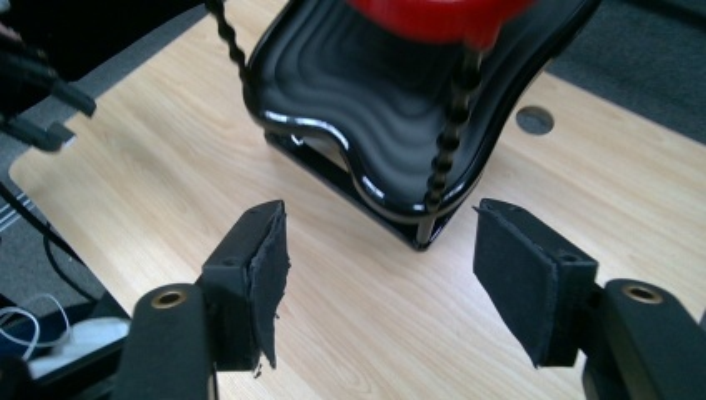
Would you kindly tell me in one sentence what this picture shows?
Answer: A gripper's two dark fingers are held open over a light wood-grain tabletop, facing a shiny black stand with a rippled surface, twisted rods and a red object above it.
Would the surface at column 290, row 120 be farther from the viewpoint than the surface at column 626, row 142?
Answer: no
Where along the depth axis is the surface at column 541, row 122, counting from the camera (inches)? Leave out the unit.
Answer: 19.1
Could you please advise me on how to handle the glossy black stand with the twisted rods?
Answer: Please grip it gently but firmly and keep it level, as its shiny surface may be slippery.
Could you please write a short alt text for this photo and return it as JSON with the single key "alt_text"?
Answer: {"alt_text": "Two dark gripper fingers open in front of a glossy black tiered stand on a light wooden table"}
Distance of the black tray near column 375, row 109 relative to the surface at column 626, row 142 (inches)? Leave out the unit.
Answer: 13.3
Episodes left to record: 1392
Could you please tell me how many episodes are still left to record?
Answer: 1392 episodes
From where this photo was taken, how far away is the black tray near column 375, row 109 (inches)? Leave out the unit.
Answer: 14.4
